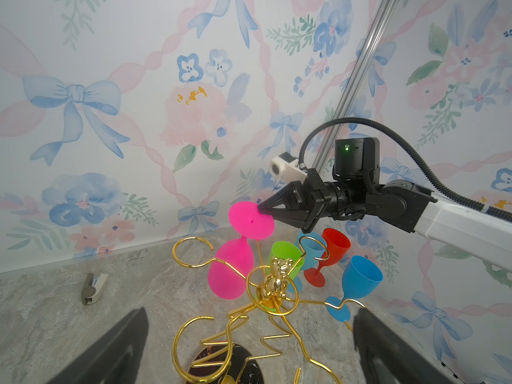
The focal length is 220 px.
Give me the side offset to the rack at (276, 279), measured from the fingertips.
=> Maybe 0.030 metres right.
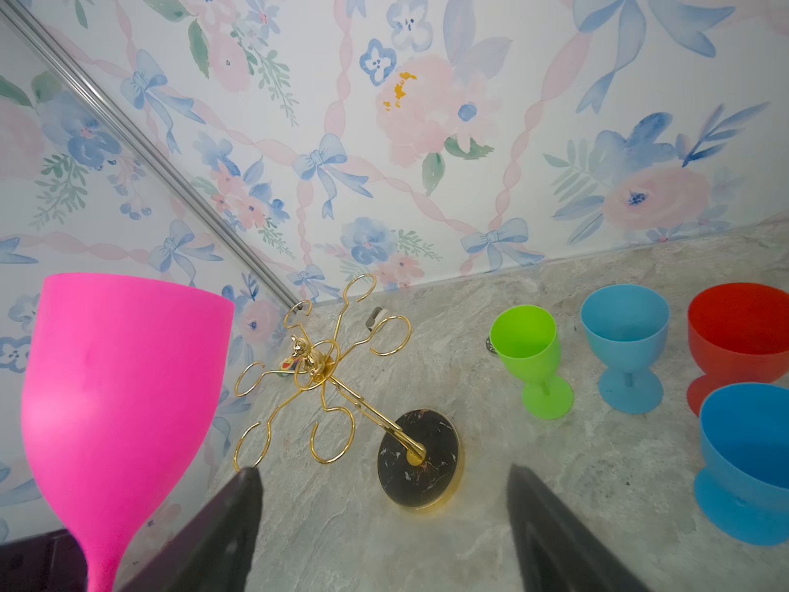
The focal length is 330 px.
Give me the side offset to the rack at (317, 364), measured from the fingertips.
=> Maybe 0.085 metres left.
